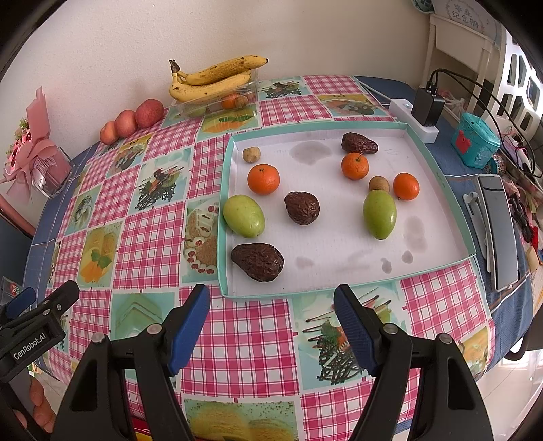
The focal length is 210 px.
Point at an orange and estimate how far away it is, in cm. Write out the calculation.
Pixel: (263, 178)
Edges: (247, 179), (279, 179)
Apparent span = 279 - 247 = 32 px
Real span: about 3.8 cm
Depth = focal length * real span / apparent span = 210 * 3.8 / 32 = 24.9 cm
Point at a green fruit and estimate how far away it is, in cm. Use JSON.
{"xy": [379, 207], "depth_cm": 19.6}
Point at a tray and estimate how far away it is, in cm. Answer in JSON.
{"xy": [331, 251], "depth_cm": 21.7}
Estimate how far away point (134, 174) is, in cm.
33.8
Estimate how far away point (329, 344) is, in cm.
17.5
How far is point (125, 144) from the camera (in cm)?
41.3
